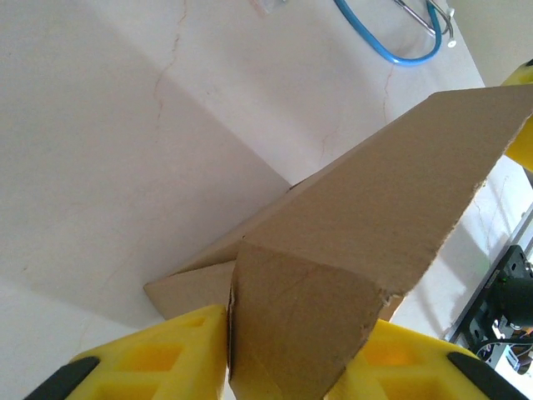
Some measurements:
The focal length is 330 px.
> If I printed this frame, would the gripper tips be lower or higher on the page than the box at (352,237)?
lower
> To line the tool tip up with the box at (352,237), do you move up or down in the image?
up
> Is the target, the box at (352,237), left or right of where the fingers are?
right
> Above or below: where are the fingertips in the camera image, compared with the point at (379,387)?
above
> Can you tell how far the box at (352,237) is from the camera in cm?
7.2
